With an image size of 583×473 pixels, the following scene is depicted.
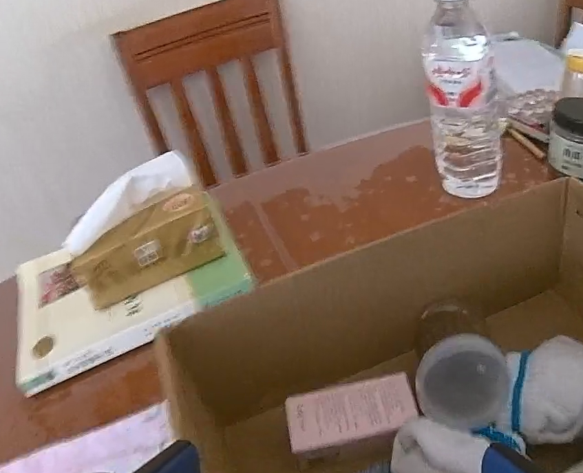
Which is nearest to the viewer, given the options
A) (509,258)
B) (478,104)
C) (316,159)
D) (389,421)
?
(389,421)

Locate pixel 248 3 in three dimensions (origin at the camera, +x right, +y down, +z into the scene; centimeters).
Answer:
(-10.8, -54.4, 110.2)

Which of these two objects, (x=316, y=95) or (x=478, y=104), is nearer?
(x=478, y=104)

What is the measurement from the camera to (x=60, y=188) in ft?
3.974

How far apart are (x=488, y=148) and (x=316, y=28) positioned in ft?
2.842

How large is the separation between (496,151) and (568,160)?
8.3 cm

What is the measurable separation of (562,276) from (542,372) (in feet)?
0.386

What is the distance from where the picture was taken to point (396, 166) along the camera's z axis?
0.578 metres

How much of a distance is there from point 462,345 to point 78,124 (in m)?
1.135

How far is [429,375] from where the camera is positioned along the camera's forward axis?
0.254 m

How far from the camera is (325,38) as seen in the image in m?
1.228

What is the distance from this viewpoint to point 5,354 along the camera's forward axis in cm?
46.1

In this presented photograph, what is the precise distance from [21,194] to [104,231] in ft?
3.050

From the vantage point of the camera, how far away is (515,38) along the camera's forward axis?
1.229 m

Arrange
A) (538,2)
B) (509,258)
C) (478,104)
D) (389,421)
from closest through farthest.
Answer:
(389,421), (509,258), (478,104), (538,2)

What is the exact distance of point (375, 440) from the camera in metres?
0.284

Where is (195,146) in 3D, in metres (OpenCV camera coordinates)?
(-0.231, -0.222, 1.215)

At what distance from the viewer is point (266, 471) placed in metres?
0.303

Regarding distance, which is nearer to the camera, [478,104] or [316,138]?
[478,104]

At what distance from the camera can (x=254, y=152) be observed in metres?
1.283

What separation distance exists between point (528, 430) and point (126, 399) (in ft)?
0.983

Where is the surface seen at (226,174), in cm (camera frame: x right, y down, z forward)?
(-16.3, -15.9, 128.7)

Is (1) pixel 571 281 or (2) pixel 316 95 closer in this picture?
(1) pixel 571 281
